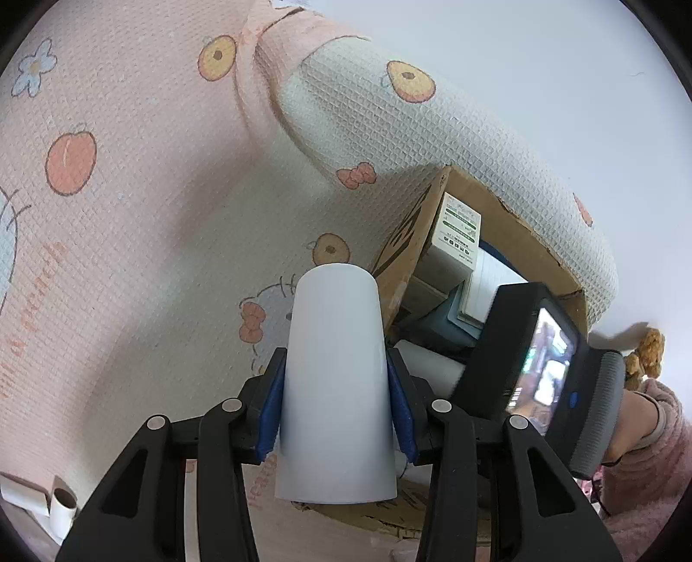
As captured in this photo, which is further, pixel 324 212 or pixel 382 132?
pixel 324 212

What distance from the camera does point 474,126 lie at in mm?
204

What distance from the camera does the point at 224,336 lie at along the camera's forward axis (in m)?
0.289

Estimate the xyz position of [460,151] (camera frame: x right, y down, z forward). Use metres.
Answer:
(0.119, -0.137, 0.223)

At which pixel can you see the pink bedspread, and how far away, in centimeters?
[130, 195], 20.5 centimeters

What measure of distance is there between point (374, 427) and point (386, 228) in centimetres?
30.3

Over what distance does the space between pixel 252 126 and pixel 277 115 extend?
3.6 centimetres

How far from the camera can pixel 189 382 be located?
258 mm

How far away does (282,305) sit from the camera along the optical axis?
0.324m

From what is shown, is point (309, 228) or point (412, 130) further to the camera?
point (309, 228)

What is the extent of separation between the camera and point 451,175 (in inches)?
9.11

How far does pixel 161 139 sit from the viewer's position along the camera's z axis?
0.687 ft

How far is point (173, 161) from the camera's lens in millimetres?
234

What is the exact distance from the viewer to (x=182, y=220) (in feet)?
0.893

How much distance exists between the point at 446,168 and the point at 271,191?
233 millimetres

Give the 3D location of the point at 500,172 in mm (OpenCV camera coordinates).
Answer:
(160, -118, 217)

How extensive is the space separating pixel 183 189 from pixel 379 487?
1.092 ft
